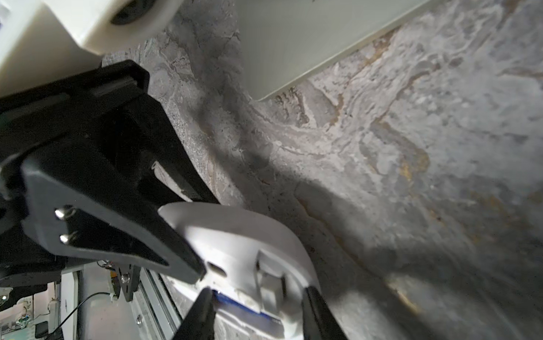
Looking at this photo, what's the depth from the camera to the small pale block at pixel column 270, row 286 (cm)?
10.0 cm.

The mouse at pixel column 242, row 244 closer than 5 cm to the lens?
no

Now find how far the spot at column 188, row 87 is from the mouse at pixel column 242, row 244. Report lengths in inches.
6.4 in or so.

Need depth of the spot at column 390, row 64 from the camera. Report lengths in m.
I'd estimate 0.099 m.

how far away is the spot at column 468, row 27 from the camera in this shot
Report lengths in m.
It's roughly 0.082 m from the lens.

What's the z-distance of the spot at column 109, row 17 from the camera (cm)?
I'd say 6.2 cm.

